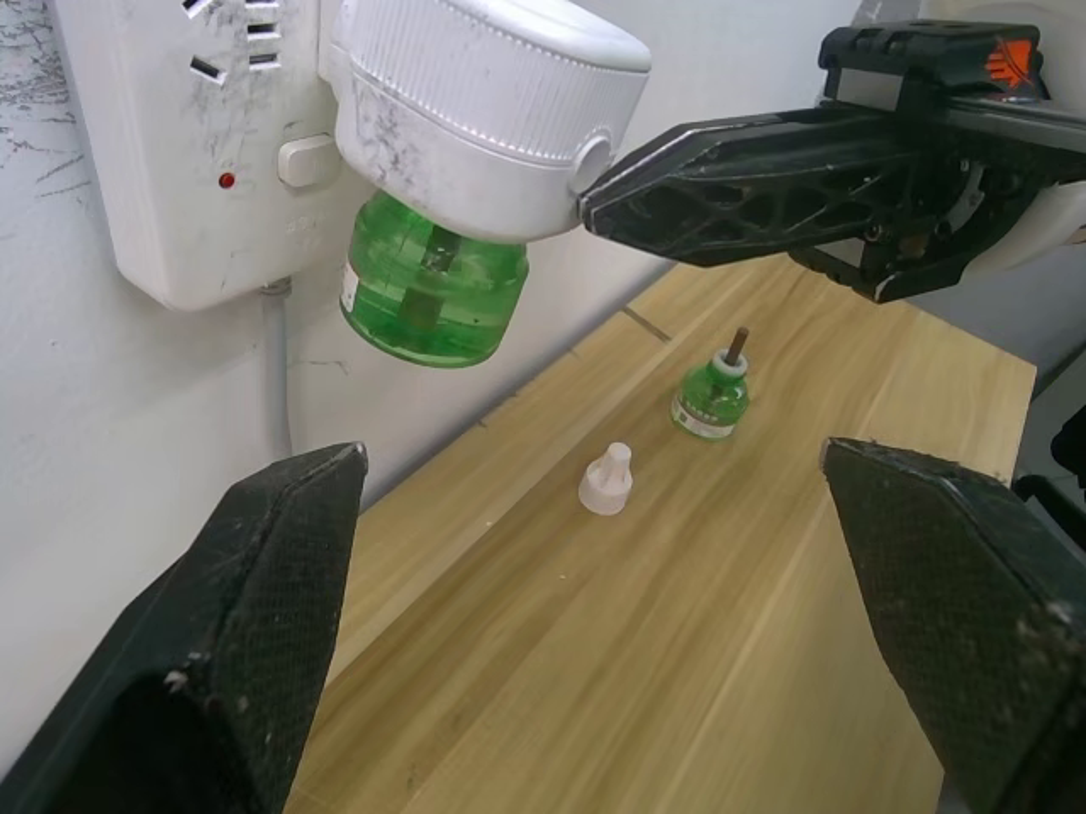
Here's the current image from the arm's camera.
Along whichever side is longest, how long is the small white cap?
41 mm
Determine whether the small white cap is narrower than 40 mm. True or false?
true
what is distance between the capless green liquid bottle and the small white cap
93 mm
